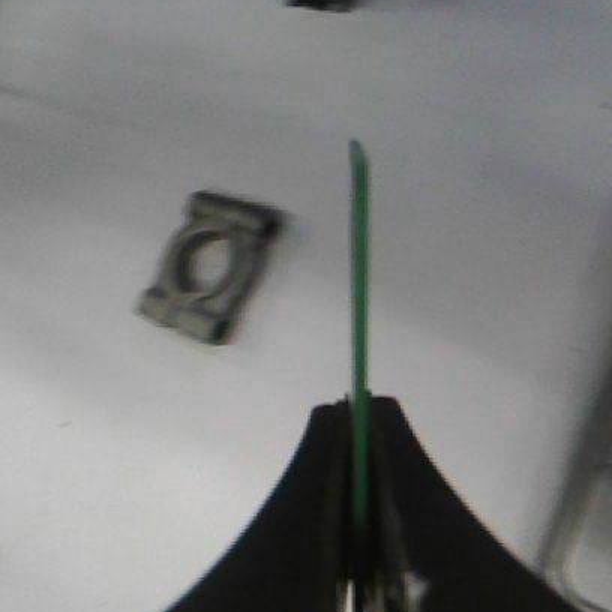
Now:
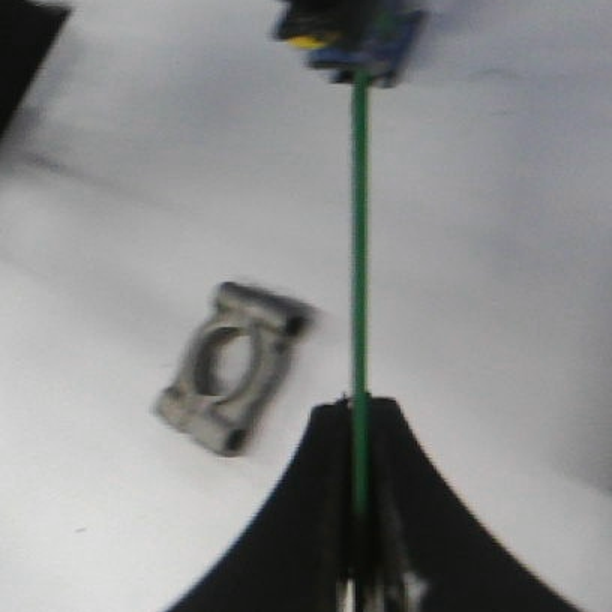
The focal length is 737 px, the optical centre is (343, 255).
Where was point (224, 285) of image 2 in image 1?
[197, 195]
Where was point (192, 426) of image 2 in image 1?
[179, 320]
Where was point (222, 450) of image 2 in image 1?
[210, 339]
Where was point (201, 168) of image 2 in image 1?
[160, 87]
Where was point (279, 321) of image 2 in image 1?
[256, 224]
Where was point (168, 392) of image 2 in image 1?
[150, 292]
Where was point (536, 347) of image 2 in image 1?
[485, 235]
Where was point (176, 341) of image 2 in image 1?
[149, 248]
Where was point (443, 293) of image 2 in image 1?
[403, 194]
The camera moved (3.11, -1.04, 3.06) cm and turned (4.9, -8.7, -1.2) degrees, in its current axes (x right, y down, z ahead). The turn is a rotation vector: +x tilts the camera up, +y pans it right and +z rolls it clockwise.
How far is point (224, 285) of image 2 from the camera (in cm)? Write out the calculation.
In image 1: (197, 195)
Lens distortion: small
Without the rotation = (197, 195) rotated by (-4.9, 8.7, 1.2) degrees = (312, 257)
Disparity in x = 312 − 224 = 88 px
Pixels from centre = 312 − 343 = -31 px
Depth = (focal length × move right − pixels from centre × move ahead) / disparity = (737 × 3.11 − (-31) × 3.06) / 88 = (2292.07 − (-94.86)) / 88 = 2386.93 / 88 = 27.1 cm
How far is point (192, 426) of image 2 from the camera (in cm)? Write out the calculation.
In image 1: (179, 320)
Lens distortion: small
Without the rotation = (179, 320) rotated by (-4.9, 8.7, 1.2) degrees = (290, 380)
Disparity in x = 290 − 192 = 98 px
Pixels from centre = 290 − 343 = -53 px
Depth = (focal length × move right − pixels from centre × move ahead) / disparity = (737 × 3.11 − (-53) × 3.06) / 98 = (2292.07 − (-162.18)) / 98 = 2454.25 / 98 = 25.0 cm
